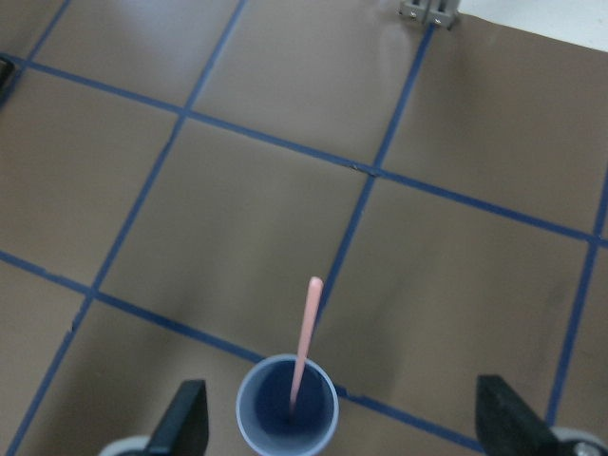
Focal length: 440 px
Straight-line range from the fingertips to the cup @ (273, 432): 268 mm.
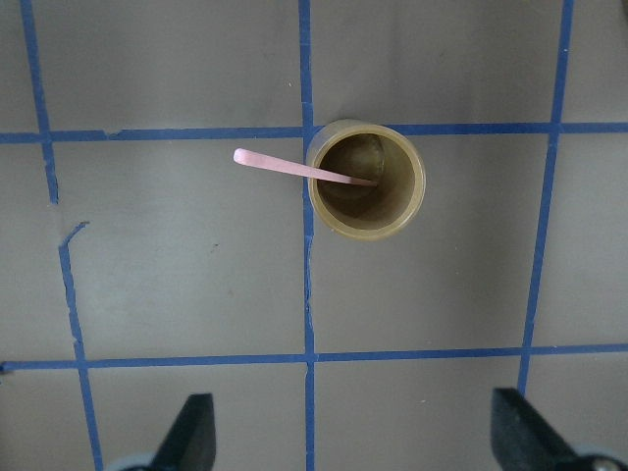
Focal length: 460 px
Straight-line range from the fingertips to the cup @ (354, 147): 297 mm.
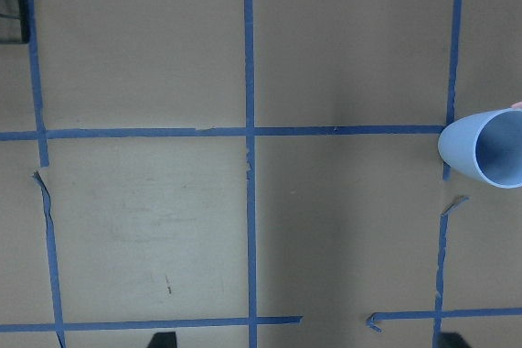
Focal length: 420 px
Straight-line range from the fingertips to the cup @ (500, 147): 419 mm.
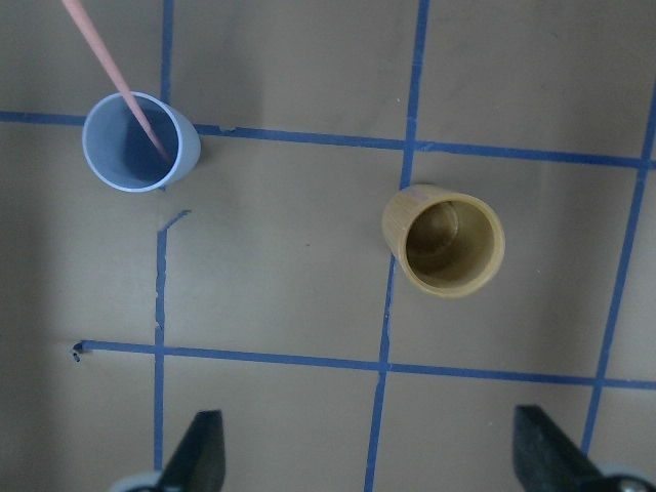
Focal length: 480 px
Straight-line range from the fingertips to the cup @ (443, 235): 342 mm.
